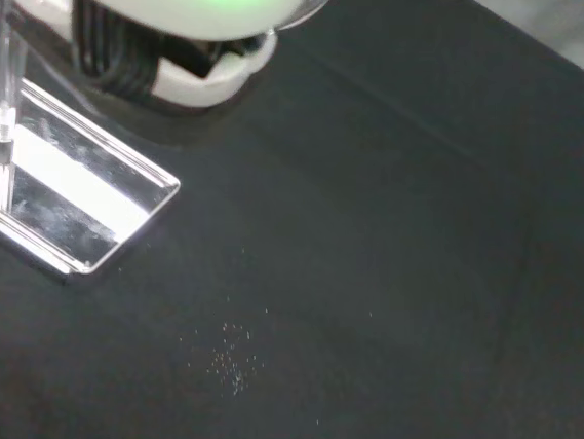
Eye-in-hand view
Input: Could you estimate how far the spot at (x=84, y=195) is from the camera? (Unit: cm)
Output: 38.2
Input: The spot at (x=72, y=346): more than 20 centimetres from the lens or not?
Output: yes
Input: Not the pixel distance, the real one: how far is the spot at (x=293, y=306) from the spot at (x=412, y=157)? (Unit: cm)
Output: 20.9
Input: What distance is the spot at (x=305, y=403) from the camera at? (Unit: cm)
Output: 35.0
